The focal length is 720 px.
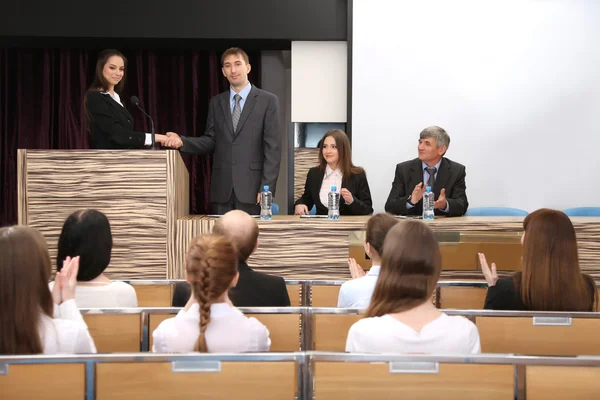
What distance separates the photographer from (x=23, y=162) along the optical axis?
4.03m

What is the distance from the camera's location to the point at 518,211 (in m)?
5.55

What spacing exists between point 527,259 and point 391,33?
4.12 metres

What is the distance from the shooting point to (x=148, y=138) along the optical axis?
443 centimetres

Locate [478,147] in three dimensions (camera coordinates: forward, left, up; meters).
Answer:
(6.26, -1.55, 0.46)

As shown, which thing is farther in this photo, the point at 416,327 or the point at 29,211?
the point at 29,211

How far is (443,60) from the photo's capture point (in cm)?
626

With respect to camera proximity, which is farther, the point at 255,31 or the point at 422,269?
the point at 255,31

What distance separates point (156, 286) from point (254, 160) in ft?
6.96

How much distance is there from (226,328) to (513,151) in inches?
189

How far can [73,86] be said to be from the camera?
746 centimetres

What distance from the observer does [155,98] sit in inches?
294

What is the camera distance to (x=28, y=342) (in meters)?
1.82

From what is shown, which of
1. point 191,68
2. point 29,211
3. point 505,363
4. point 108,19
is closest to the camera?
point 505,363

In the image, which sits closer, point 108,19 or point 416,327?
point 416,327

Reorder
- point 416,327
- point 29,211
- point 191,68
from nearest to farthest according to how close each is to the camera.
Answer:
point 416,327 → point 29,211 → point 191,68

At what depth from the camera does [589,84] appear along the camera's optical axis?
623cm

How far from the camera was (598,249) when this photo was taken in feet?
13.6

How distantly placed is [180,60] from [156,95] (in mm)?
440

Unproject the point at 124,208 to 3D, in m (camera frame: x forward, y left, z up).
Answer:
(4.07, 0.99, -0.05)

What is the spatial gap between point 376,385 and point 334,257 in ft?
8.51

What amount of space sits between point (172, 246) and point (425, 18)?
337 cm

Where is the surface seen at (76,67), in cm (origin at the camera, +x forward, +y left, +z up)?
(745, 231, 137)
